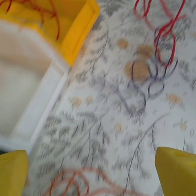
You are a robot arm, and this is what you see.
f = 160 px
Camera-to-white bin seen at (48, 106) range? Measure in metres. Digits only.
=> 0.183
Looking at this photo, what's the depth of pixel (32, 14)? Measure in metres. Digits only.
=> 0.275
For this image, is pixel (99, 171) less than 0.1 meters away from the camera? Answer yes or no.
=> No
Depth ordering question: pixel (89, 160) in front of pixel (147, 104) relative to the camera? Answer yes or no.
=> Yes
